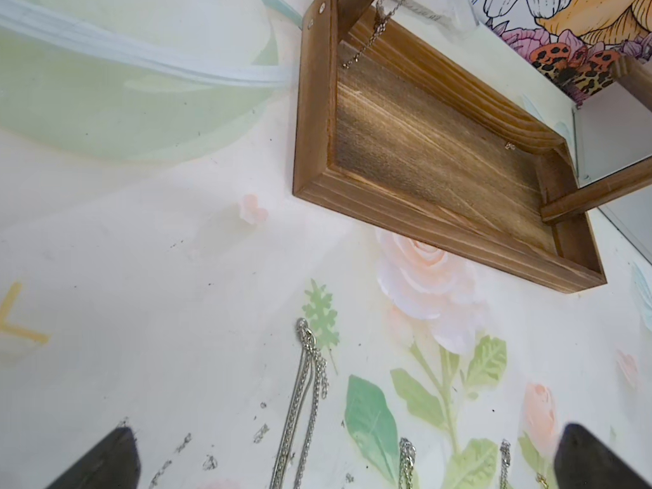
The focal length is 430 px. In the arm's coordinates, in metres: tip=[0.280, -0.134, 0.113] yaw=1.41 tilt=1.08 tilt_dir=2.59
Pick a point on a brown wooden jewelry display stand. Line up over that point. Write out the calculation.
Brown wooden jewelry display stand: pixel (435, 159)
Going straight down, the gripper lands at: (196, 453)
Gap right in the image ≈ 0.165 m
Gap up in the image ≈ 0.202 m
Image right, in the arm's axes = (cos(yaw), sin(yaw)) = (cos(1.41), sin(1.41)) = (0.160, 0.987)
Image up, in the arm's axes = (-sin(yaw), cos(yaw)) = (-0.987, 0.160)
Move = gap right × image right + gap up × image up = 0.165 × (0.160, 0.987) + 0.202 × (-0.987, 0.160) = (-0.173, 0.195) m
Target = tip + move = (0.280, -0.134) + (-0.173, 0.195) = (0.107, 0.061) m
Length of the move = √((-0.173)² + 0.195²) = 0.261 m
Lined up to begin with (within 0.02 m)? 0.261 ≥ 0.02, so no
